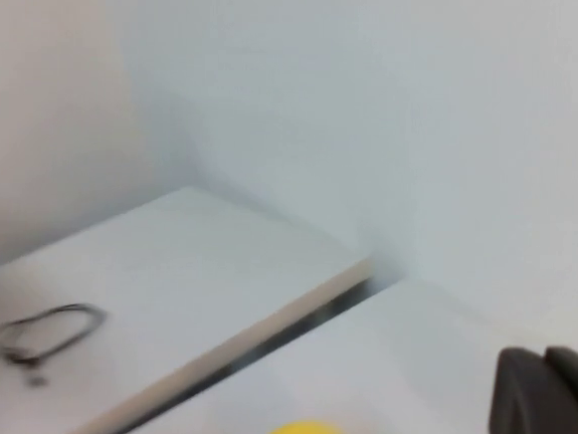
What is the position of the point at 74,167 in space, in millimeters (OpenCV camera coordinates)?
(-506, -117, 1459)

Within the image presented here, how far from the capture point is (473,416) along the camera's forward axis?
0.581m

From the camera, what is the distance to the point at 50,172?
4.706 feet

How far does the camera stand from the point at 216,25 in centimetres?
102.2

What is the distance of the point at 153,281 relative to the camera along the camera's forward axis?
3.364 feet

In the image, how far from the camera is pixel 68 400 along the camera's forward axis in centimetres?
77.4

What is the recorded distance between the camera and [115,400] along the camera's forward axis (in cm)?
75.3

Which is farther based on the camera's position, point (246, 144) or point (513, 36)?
point (246, 144)

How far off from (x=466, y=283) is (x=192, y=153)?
774 mm

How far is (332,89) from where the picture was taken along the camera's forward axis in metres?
0.812

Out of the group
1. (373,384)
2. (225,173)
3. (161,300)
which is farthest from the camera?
(225,173)

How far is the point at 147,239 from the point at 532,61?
33.41 inches

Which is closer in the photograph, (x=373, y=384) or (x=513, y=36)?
(x=513, y=36)

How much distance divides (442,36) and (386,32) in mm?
86

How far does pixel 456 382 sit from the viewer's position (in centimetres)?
62.9

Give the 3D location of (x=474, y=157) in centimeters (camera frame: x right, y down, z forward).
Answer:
(19.2, -6.2, 63.2)

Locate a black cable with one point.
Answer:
(47,331)

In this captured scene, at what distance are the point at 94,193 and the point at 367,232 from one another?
85.3cm
